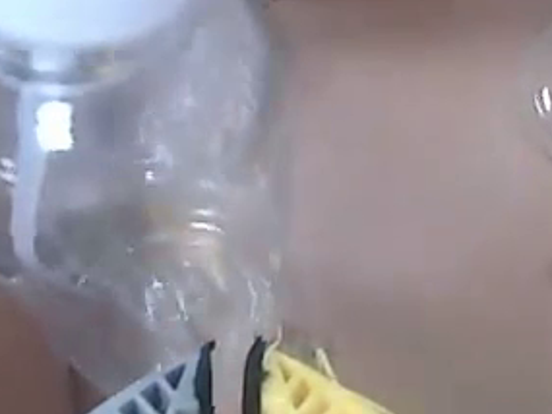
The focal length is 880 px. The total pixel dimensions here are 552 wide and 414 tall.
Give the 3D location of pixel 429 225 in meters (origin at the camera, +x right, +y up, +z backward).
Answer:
(0.034, -0.004, -0.195)

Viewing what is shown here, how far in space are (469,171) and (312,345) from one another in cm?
5.5

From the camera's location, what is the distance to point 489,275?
190mm

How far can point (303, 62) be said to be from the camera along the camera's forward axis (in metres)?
0.211

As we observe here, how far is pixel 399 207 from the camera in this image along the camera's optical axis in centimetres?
19.7

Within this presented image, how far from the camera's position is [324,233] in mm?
194

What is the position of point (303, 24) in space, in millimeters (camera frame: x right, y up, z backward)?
(7, 44, -215)

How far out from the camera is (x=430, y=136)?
203 mm

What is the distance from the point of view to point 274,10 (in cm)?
21.6

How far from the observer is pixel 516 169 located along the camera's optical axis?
0.200 m

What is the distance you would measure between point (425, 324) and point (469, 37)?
2.87 inches

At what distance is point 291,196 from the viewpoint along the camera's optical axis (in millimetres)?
197

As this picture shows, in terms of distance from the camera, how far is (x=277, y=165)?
0.200 metres

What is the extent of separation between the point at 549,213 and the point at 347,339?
0.054 meters

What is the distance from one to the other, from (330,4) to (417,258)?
0.068 metres

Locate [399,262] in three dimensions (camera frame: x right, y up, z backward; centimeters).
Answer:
(2.7, -1.2, -19.2)
